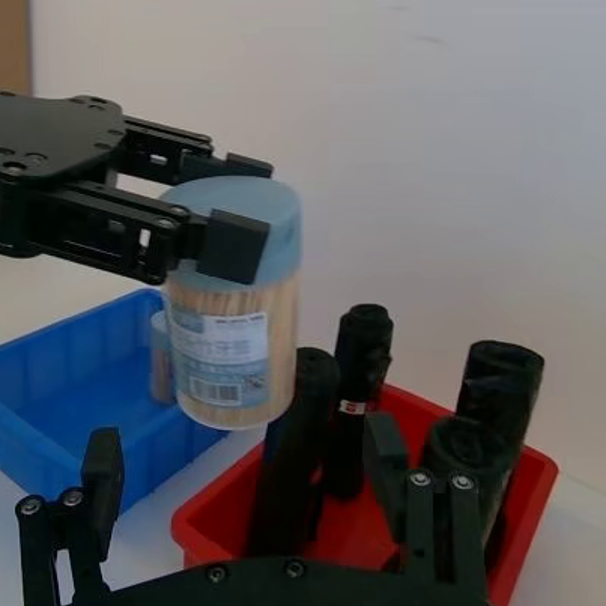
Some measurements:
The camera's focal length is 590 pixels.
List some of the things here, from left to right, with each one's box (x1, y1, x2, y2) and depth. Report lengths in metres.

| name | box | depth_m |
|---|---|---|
| clear plastic container | [162, 176, 302, 430] | 0.196 |
| black bottle | [245, 347, 340, 556] | 0.369 |
| black bottle | [323, 304, 394, 499] | 0.415 |
| black bottle | [421, 415, 517, 543] | 0.296 |
| black bottle | [456, 340, 544, 456] | 0.363 |

